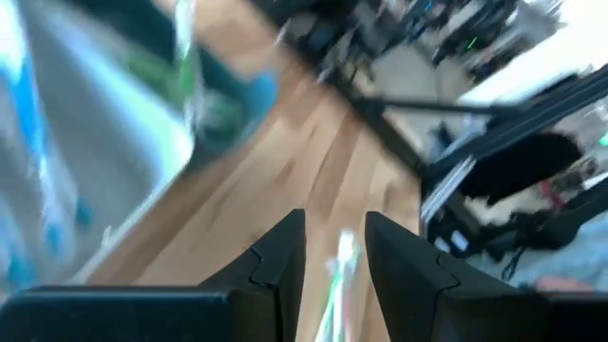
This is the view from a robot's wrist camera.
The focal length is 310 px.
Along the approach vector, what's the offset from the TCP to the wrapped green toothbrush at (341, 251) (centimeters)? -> 23.6
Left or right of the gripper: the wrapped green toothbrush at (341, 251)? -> right
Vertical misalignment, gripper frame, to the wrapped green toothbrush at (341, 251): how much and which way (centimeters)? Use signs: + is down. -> 17.0
